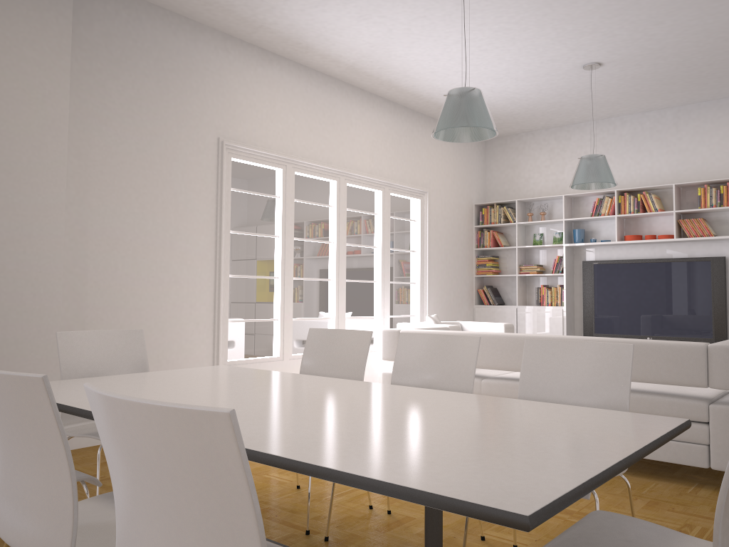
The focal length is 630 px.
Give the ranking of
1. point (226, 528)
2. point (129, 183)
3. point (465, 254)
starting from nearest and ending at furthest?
point (226, 528) < point (129, 183) < point (465, 254)

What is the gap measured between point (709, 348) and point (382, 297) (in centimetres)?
412

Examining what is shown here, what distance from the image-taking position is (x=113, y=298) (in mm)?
4823

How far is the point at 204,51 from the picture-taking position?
5554 mm

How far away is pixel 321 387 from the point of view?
271cm

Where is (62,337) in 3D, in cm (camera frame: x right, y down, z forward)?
(-150, 38, 313)

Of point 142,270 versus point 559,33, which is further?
point 559,33

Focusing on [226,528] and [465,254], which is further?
[465,254]

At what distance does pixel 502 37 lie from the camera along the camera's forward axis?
19.0ft

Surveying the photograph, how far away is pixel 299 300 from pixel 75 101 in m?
2.79

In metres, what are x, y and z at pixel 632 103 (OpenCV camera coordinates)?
(3.27, -1.91, 7.70)

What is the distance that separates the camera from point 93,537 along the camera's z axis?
169 cm

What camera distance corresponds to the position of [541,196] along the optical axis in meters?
8.88

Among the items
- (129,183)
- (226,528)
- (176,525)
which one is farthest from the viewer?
(129,183)

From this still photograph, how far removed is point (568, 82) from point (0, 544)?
6552mm

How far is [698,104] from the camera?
25.1ft

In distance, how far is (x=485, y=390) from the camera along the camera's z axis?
4631 mm

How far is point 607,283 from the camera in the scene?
318 inches

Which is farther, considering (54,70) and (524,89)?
(524,89)

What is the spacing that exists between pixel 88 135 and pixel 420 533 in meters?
3.65

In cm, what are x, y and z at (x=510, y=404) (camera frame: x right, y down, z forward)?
(53, 52, 229)

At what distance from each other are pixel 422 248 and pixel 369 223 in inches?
41.2

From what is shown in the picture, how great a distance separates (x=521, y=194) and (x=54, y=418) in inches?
327
